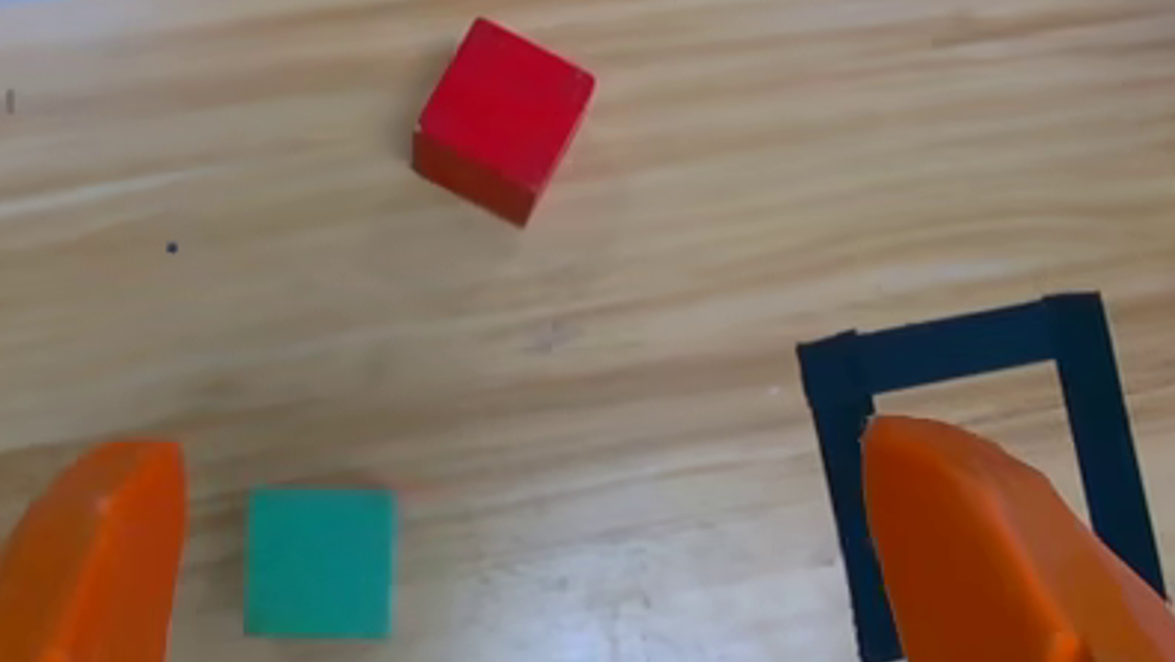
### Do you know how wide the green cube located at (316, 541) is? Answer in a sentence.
To fit around the green cube located at (316, 541), the fingers should spread 4.0 centimeters.

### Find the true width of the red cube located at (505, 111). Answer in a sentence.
To fit around the red cube located at (505, 111), the fingers should spread 4.0 centimeters.

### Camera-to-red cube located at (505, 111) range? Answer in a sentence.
In this image, the depth of the red cube located at (505, 111) is roughly 33.4 centimeters.

